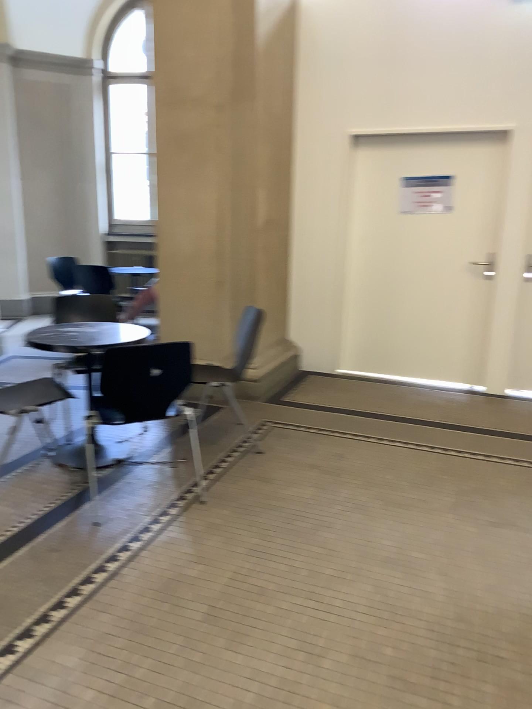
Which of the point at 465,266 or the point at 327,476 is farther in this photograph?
the point at 465,266

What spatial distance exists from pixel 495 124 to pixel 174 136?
2.34 meters

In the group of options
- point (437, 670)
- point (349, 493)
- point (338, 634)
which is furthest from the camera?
point (349, 493)

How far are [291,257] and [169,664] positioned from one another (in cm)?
360

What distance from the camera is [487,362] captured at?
474 cm

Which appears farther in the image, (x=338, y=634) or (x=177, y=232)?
(x=177, y=232)

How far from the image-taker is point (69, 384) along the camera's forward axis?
9.30ft

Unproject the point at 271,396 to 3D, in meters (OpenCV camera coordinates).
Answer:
(0.03, 0.33, 4.43)

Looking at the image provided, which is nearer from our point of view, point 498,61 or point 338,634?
point 338,634

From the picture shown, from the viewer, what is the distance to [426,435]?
3.79 metres

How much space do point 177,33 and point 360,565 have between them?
3.51 m

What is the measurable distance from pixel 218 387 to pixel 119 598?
7.68 ft

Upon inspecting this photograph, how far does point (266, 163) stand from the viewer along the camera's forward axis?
13.9 feet

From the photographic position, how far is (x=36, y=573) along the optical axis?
2.28 m

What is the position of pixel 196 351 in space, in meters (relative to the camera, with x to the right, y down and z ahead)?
(-0.52, 0.00, 4.39)

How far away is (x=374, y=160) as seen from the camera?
479 centimetres

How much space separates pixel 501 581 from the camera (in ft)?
7.48

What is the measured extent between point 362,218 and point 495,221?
3.40ft

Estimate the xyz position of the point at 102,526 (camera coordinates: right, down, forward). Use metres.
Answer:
(-0.73, 0.77, 2.62)

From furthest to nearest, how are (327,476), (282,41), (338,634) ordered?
(282,41), (327,476), (338,634)

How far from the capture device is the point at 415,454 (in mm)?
3477

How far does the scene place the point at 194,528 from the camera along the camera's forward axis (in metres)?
2.63

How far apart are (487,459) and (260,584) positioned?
179 centimetres
